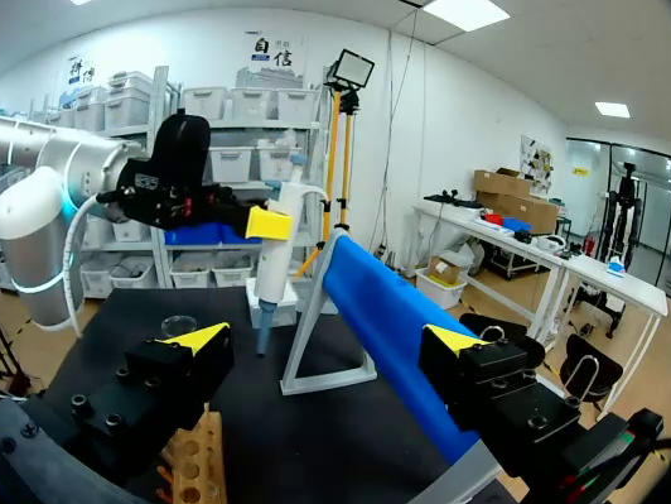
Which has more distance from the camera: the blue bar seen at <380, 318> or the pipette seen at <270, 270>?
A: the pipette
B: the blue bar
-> A
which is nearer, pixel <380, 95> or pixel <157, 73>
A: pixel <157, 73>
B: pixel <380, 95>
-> A
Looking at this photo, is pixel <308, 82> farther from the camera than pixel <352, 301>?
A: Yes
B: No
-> A
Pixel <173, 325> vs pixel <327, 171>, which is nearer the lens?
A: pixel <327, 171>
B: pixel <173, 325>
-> B
